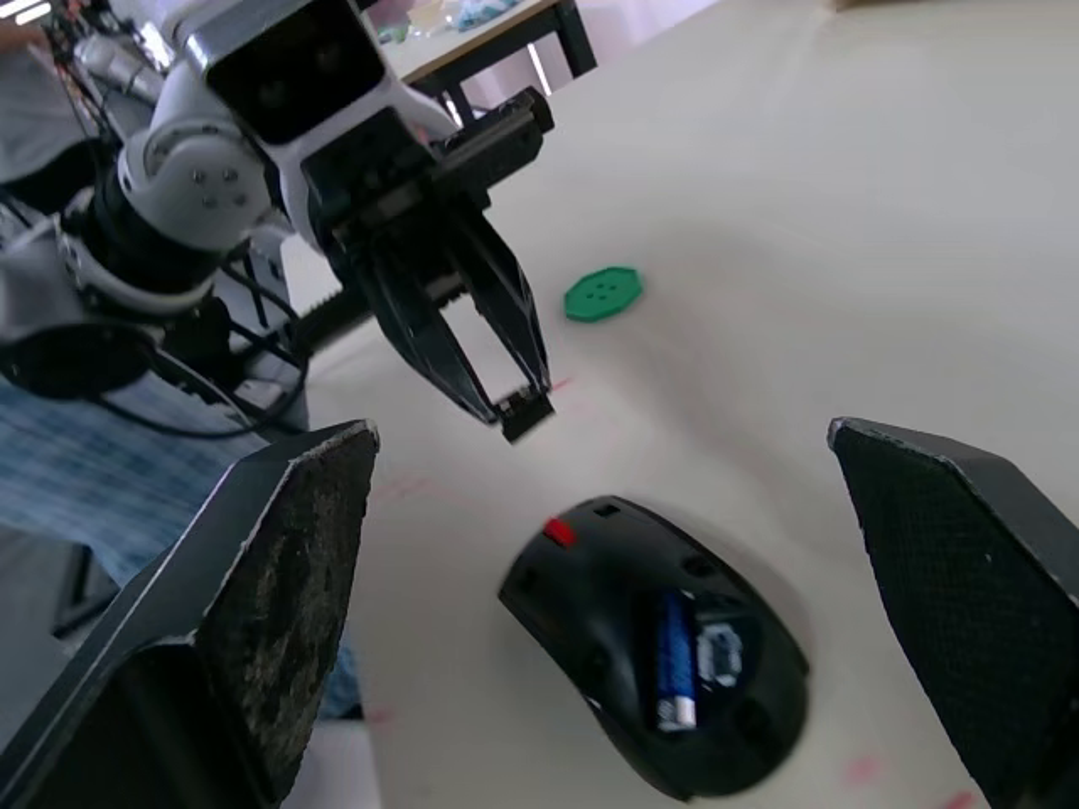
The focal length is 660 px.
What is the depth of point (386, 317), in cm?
18.7
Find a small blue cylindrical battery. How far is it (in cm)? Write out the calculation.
Position in the image: (675, 659)
Opposite edges: (677, 592), (677, 730)
Size in the image = 730 − 592 = 138 px
Real size ≈ 3.5 cm
Distance = focal length × real size ÷ size in the image = 660 × 3.5 ÷ 138 = 16.7 cm
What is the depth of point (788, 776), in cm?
16.8
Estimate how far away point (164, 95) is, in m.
0.240
